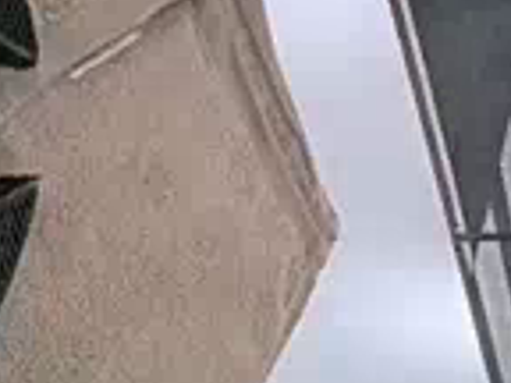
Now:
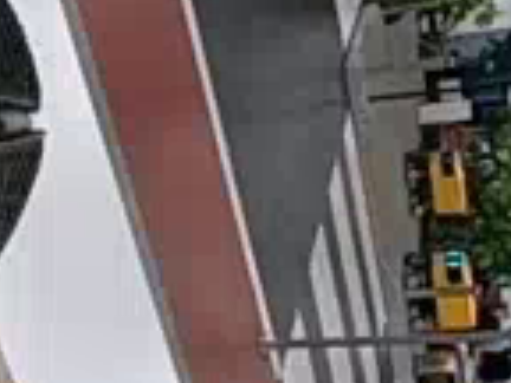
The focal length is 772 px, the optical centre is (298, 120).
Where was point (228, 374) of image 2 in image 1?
hidden
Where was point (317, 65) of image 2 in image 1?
out of view
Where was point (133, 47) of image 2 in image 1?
out of view
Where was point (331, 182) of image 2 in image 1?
out of view
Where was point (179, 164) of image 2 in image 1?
hidden
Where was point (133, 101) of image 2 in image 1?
out of view
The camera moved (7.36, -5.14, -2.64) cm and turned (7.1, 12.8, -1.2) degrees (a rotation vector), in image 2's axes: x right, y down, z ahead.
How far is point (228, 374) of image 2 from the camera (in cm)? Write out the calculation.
Same point in image 1: hidden, so can't triangulate
Depth ≈ 324.3 cm
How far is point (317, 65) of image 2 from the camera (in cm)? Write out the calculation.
Same point in image 1: out of view, so can't triangulate
Depth ≈ 575.3 cm
